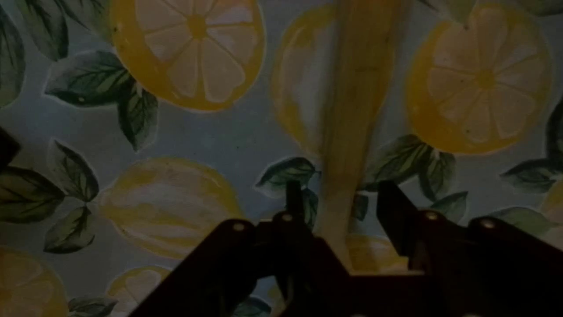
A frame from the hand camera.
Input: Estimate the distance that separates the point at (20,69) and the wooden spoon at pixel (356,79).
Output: ~0.173 m
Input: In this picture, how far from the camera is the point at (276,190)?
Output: ~0.188 m
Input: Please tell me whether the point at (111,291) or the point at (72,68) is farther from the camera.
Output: the point at (111,291)
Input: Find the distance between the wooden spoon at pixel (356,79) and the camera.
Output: ~0.168 m
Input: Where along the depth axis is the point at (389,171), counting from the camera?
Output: ~0.187 m
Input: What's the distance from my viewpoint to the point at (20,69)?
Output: ~0.165 m
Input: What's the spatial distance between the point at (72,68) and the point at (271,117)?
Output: ~0.105 m
